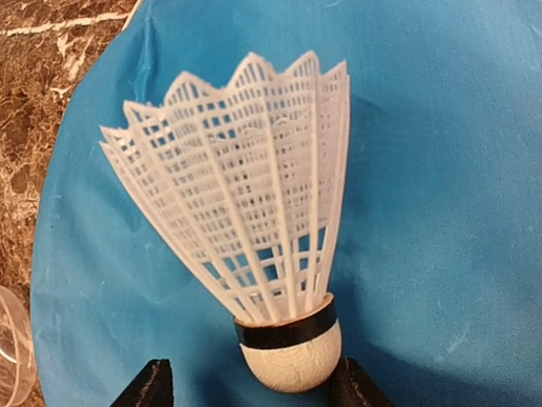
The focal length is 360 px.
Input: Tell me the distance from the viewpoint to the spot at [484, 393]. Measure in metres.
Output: Estimated at 0.076 metres.
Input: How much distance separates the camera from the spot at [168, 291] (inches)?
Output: It's roughly 4.2 inches from the lens.
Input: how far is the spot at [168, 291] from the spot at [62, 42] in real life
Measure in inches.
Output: About 6.4 inches.
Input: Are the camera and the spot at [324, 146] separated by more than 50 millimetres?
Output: yes
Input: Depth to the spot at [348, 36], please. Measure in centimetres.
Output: Around 11.0 centimetres.
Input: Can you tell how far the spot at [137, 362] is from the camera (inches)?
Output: About 4.1 inches.
